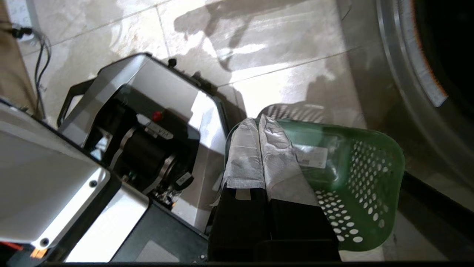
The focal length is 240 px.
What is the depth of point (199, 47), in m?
0.838
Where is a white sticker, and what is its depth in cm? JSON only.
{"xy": [311, 155], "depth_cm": 81.6}
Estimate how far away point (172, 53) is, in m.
0.861
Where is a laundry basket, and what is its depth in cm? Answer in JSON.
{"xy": [354, 177], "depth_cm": 72.3}
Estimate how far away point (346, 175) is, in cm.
78.4
